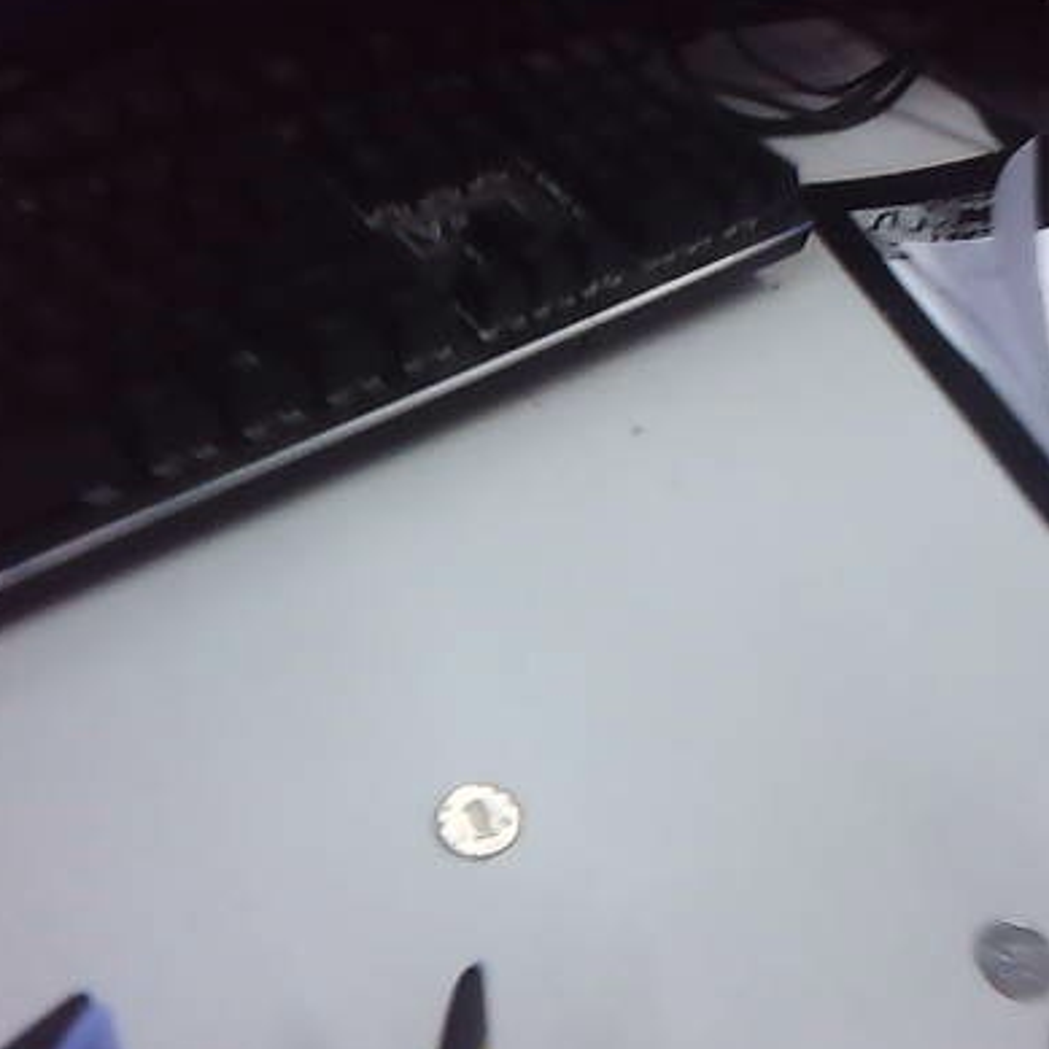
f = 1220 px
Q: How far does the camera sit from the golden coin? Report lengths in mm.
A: 273
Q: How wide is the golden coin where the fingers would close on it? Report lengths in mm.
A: 19
